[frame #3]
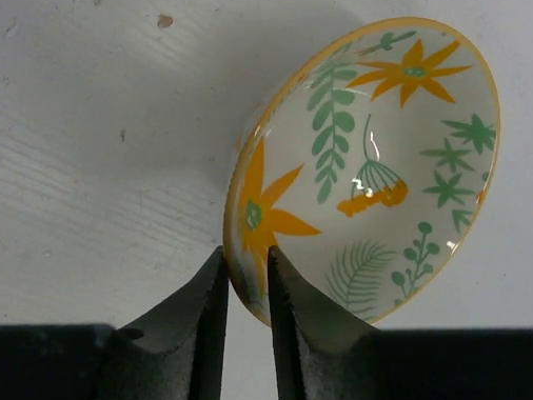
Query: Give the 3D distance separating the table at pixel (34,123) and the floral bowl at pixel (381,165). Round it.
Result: 6 inches or so.
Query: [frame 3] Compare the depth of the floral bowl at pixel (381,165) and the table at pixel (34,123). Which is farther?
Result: The floral bowl sits farther back.
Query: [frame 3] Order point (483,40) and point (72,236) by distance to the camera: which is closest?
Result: Point (72,236), it seems.
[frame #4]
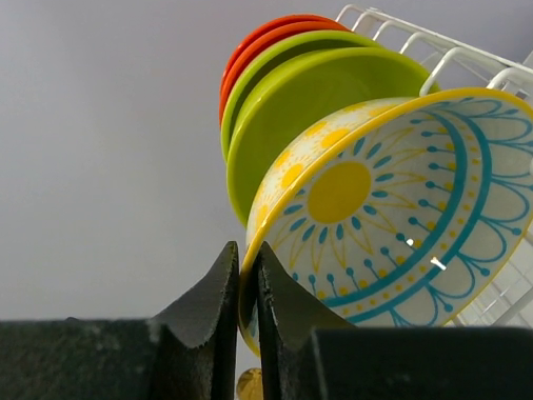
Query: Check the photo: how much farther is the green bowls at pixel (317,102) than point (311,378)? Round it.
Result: Estimated 6 inches.
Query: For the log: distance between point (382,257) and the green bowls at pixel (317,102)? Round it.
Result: Roughly 3 inches in a straight line.
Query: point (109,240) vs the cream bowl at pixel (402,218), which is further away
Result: Point (109,240) is deeper.
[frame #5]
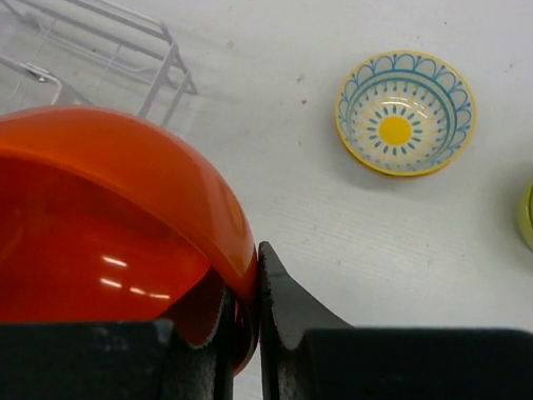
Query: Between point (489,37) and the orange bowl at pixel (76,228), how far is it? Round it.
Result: I get 18 inches.
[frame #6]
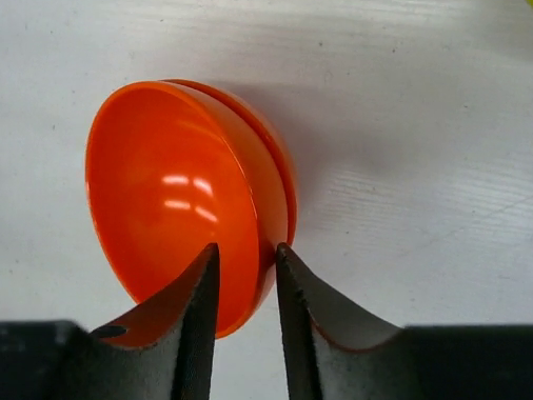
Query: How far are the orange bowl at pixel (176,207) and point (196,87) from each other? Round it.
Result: My estimate is 3 inches.
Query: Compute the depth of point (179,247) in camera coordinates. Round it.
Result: I'd estimate 9 inches.
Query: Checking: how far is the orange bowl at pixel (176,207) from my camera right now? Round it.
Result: 9 inches.
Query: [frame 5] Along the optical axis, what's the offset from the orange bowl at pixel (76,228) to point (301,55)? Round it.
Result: by 12 inches
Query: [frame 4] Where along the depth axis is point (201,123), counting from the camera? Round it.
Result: Roughly 19 inches from the viewpoint.
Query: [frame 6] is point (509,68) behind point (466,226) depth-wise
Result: nope
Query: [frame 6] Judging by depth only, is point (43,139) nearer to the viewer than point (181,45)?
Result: nope
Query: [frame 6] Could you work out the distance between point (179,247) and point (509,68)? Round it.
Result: The distance is about 7 inches.
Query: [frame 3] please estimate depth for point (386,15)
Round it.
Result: Looks like 7 inches.
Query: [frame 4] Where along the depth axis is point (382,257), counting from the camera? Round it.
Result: Depth: 8 inches.
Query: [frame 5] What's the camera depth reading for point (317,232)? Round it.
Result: 17 inches, roughly.
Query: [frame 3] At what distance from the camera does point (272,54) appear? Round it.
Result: Depth: 7 inches.
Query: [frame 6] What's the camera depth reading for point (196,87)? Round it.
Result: It's about 7 inches away.
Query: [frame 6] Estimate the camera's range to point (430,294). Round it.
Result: Depth: 9 inches.
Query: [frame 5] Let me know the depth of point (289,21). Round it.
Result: 18 inches or so.
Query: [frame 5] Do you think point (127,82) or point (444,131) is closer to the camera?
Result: Point (444,131), by the look of it.
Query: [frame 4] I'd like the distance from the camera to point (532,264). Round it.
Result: It's roughly 15 inches from the lens.
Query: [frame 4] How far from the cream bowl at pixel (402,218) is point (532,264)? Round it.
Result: roughly 11 inches
